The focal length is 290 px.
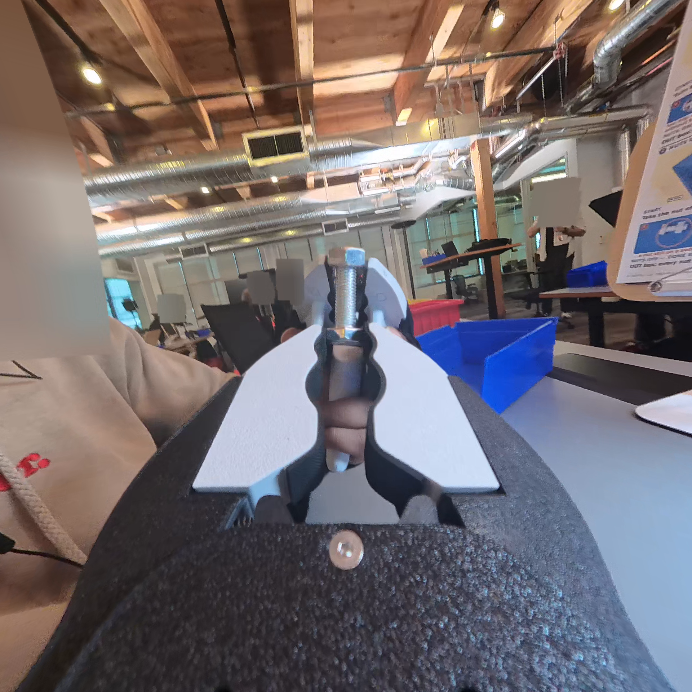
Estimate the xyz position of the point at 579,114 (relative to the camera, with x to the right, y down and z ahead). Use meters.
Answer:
(2.843, -2.817, 3.537)

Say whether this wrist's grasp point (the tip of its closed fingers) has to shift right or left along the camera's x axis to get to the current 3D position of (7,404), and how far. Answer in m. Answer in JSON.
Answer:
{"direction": "left", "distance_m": 0.235}

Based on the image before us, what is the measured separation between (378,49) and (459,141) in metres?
1.385

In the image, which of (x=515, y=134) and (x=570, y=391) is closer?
(x=570, y=391)

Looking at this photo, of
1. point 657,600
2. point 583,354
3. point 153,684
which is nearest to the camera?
point 153,684

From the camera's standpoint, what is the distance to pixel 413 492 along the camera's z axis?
2.63 inches

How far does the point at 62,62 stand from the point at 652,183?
4.189m

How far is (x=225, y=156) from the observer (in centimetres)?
324.8

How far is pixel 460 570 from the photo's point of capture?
0.155ft

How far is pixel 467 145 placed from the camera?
3915mm

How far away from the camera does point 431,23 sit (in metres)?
2.631

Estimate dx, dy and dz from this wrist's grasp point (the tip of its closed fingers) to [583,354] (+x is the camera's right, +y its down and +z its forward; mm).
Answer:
(505, 25, 473)

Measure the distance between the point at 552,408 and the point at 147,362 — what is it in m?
0.549

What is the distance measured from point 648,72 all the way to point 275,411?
552.3cm

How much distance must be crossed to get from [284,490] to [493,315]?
3799mm

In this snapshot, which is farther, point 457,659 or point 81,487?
point 81,487

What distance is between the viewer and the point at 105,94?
9.436 ft

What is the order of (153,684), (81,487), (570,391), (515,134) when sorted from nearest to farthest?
1. (153,684)
2. (81,487)
3. (570,391)
4. (515,134)

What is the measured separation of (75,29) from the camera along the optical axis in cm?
228.1

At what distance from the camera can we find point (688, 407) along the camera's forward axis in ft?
1.171

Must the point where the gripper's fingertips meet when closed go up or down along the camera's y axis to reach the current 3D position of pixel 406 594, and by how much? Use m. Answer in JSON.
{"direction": "down", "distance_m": 0.046}

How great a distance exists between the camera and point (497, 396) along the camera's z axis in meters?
0.414

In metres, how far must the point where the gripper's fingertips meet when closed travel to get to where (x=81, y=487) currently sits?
0.233

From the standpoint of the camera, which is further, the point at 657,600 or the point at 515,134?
the point at 515,134

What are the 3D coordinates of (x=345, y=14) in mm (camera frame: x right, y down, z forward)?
(-2, -2994, 2622)

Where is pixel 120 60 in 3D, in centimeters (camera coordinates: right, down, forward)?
(-201.9, -255.4, 260.0)
